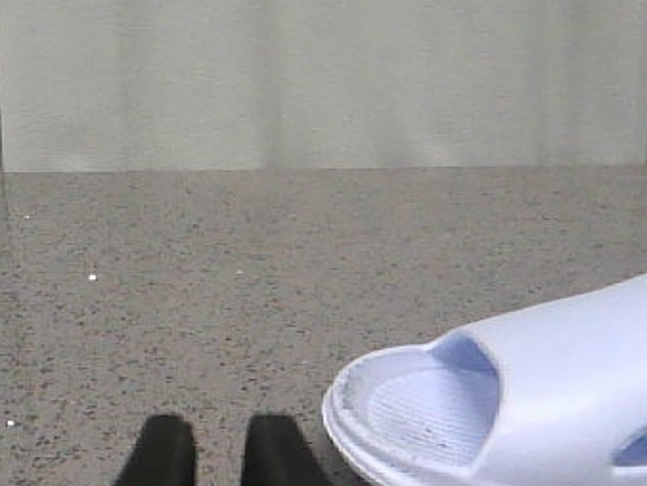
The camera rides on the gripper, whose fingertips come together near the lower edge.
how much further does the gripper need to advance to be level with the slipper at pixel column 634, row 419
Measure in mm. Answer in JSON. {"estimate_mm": 119}
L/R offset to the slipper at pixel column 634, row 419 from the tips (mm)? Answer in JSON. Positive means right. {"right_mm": 112}
